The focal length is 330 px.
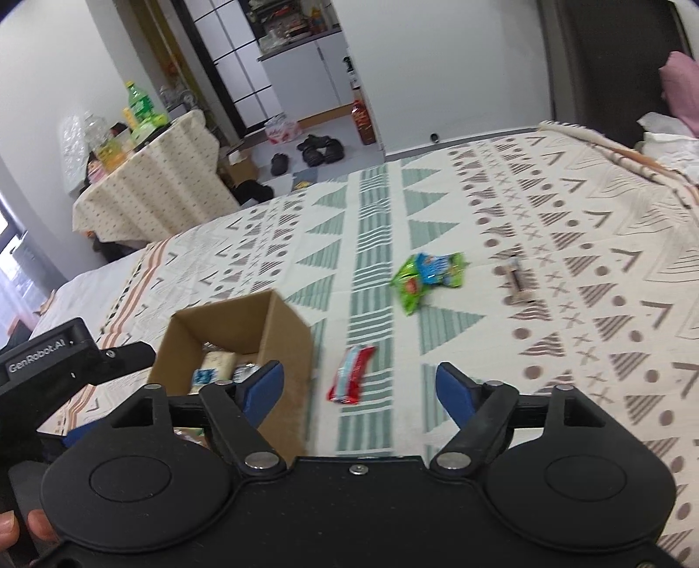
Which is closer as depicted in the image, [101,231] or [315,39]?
[101,231]

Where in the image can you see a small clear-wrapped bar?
(518, 282)

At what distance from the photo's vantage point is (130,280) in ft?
2.265

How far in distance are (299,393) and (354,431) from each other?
62mm

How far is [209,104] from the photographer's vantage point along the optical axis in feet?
8.855

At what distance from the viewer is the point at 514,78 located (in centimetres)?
116.6

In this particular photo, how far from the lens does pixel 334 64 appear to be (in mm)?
2110

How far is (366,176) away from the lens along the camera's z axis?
0.608 meters

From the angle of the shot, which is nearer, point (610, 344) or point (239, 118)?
point (610, 344)

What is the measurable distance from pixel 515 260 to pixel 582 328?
111 millimetres

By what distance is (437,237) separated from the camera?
0.426 meters

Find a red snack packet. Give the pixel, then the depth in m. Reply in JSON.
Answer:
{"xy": [352, 374], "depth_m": 0.310}

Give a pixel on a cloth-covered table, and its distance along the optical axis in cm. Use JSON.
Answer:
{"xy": [149, 192], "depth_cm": 79.1}

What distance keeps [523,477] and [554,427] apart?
0.023 meters

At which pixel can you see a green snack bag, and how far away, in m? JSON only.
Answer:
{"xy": [426, 275], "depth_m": 0.360}

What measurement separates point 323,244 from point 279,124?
222.7 cm

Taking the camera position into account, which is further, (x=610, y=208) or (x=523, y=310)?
(x=610, y=208)

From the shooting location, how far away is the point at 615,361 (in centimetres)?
22.4

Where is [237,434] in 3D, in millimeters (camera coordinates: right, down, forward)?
(-27, 33, 64)

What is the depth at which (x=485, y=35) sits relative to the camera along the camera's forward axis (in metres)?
1.033

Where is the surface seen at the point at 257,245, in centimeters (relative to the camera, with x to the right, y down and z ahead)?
(-19.0, -7.6, 58.7)
